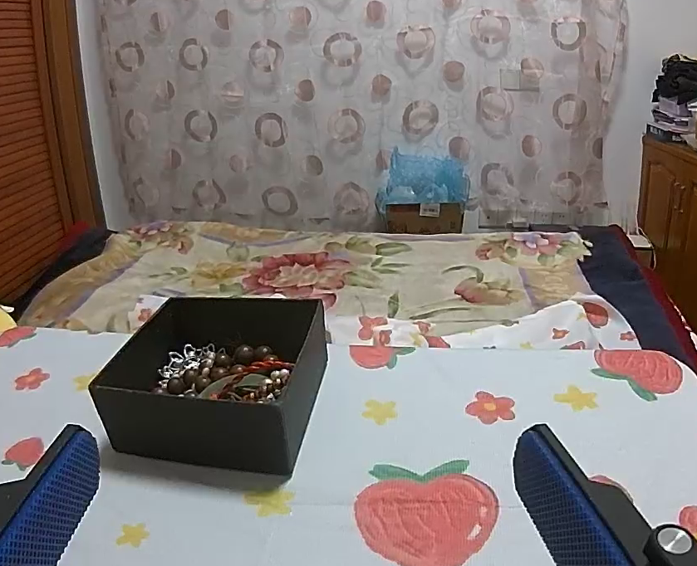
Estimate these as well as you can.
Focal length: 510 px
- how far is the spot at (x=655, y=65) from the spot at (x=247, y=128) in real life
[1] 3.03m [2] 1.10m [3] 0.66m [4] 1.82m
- [4]
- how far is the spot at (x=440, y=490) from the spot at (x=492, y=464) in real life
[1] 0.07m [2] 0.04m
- [2]
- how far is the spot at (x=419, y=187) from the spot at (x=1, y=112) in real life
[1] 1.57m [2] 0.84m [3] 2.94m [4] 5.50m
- [1]
